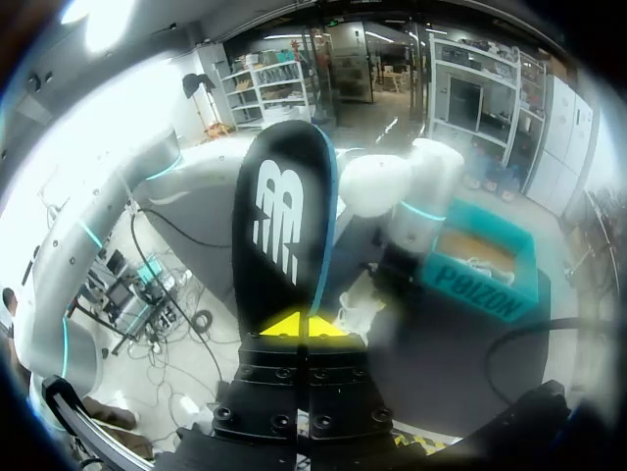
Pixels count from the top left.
1. the depth at the spot at 400,305? Reply in plain English.
Around 1.8 ft.
2. Depth of the spot at 180,383 from the viewer? Reply in plain English.
Roughly 3.5 ft from the viewpoint.
3. What is the depth value of the spot at 226,339? Reply in plain English.
The spot at 226,339 sits about 4.3 ft away.
4. Not the pixel distance, the real one: how far is the spot at 342,99 from the spot at 475,323? Reply in plain English.
Close to 19.3 ft.
5. Distance from the spot at 226,339 to the spot at 265,70? Reply in plain English.
Roughly 13.6 ft in a straight line.
6. How far away from the viewer does the spot at 265,70 sit? Reply in plain English.
Roughly 9.4 ft from the viewpoint.
7. Work out how far the spot at 475,323 is from the camera's viewpoint. Reply in plain English.
That's 1.4 ft.
